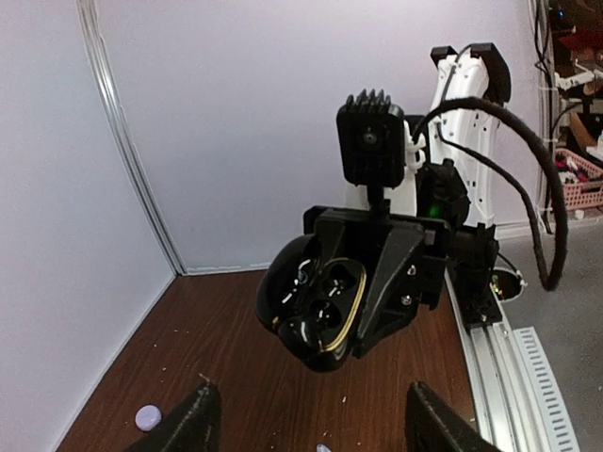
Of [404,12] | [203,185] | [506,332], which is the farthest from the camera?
[203,185]

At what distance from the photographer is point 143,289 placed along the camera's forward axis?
76.5 cm

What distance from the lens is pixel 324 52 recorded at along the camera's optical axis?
57.5 cm

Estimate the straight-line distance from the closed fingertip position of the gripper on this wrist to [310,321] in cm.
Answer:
2.8

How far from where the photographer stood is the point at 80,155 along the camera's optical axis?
0.603m

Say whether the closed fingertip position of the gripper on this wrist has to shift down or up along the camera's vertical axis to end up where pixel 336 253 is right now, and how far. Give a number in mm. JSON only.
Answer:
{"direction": "up", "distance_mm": 43}

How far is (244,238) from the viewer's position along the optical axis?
2.726 feet

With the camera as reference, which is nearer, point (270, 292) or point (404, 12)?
point (270, 292)

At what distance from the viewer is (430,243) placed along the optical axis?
194 millimetres

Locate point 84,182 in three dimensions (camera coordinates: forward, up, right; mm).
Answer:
(612, 125, -532)

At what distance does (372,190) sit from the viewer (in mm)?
193

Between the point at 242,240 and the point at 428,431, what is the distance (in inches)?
31.20

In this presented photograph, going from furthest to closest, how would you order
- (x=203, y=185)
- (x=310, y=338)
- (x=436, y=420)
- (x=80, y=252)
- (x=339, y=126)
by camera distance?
(x=203, y=185) → (x=80, y=252) → (x=339, y=126) → (x=310, y=338) → (x=436, y=420)

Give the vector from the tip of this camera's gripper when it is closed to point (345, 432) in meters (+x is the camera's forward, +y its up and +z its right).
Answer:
(0.276, -0.212, 0.046)

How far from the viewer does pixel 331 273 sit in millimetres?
147

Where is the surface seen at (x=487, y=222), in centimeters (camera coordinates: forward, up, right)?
(44.0, 2.0, 27.5)

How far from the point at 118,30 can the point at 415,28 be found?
71.9 cm

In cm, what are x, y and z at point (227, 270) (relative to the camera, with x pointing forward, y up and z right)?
(83.3, -9.5, -22.2)

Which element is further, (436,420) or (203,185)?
(203,185)

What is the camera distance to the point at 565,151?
0.822 metres

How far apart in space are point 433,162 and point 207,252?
0.709 m

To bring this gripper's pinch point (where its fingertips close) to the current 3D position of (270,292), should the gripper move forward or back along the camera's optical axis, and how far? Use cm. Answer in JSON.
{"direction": "forward", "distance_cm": 3.2}

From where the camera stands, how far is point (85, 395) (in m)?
0.496

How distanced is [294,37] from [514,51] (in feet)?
1.527

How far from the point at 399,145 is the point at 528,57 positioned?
24.40 inches
